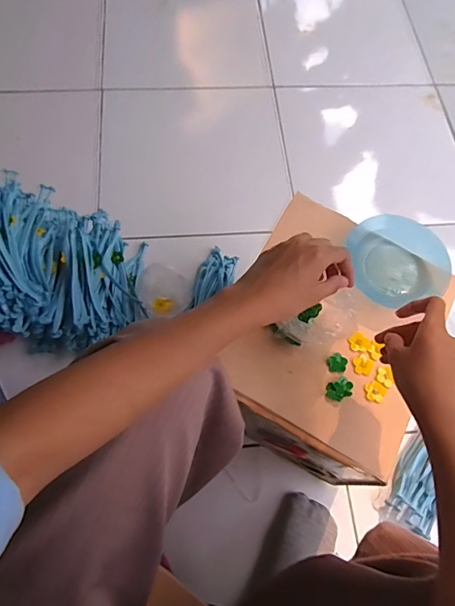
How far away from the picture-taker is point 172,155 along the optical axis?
892 mm

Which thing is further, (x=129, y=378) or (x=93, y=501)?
(x=93, y=501)

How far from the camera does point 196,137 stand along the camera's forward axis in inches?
35.76

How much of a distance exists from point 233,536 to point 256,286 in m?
0.446

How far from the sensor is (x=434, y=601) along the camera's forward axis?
27.8cm

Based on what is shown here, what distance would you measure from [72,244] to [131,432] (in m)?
0.431

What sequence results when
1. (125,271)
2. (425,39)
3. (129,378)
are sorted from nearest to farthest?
(129,378), (125,271), (425,39)

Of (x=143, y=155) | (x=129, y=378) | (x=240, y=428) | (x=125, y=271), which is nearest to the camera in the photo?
(x=129, y=378)

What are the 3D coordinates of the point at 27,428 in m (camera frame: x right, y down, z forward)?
(-0.125, 0.078, 0.266)

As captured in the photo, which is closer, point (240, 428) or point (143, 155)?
point (240, 428)

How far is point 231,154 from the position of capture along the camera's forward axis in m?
0.889

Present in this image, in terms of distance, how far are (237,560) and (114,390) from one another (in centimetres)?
45.9

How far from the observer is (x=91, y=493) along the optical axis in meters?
0.337

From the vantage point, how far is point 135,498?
1.147ft

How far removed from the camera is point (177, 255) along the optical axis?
2.613 ft

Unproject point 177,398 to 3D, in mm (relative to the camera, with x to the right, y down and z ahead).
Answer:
(-41, 78, 348)

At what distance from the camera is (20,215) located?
0.668m

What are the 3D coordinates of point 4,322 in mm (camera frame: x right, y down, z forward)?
(-339, 29, 643)

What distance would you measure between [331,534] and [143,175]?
719 mm

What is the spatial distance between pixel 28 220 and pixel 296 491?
59.6cm

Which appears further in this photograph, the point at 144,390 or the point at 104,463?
the point at 104,463

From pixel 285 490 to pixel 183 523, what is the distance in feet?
0.523

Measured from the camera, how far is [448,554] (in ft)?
0.922
